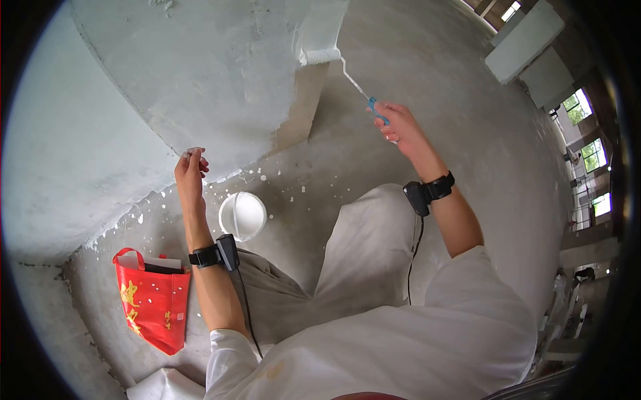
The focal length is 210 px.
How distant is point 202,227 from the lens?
0.347m

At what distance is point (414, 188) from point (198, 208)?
0.414m

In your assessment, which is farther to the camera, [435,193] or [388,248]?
[388,248]

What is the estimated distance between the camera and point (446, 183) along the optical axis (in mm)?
322

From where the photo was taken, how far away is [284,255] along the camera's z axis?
2.728 feet

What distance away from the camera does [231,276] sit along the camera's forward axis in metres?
0.365

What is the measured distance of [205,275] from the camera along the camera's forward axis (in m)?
0.321

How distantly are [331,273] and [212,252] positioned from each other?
0.932 feet

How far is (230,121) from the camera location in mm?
538

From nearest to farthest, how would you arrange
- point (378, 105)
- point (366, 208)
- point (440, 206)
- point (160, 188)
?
point (440, 206) → point (378, 105) → point (366, 208) → point (160, 188)

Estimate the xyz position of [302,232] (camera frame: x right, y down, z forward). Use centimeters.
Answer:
(-5.2, 17.8, 87.3)

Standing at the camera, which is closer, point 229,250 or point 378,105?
point 229,250

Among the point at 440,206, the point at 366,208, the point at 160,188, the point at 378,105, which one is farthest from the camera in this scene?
the point at 160,188

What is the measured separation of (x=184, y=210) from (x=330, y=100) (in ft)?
3.031

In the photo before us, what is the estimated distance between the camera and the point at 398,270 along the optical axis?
1.389 feet

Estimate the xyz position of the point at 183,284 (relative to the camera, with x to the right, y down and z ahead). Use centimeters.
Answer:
(-53.0, 38.1, 64.6)

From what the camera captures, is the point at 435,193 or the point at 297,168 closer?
the point at 435,193

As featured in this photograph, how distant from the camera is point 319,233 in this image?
88.3cm

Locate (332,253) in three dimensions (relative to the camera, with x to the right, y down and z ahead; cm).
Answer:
(4.7, 16.1, 51.1)

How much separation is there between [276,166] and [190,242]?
0.637m

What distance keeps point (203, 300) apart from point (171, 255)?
1.970 ft

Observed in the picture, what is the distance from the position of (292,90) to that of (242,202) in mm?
440

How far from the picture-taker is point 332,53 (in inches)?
17.15
